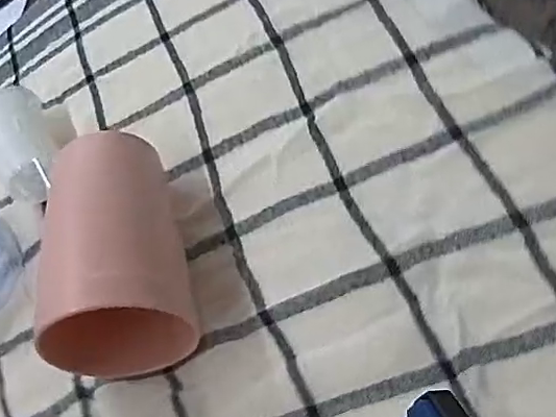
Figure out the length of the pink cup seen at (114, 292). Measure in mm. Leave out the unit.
120
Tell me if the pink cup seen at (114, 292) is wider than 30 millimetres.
yes
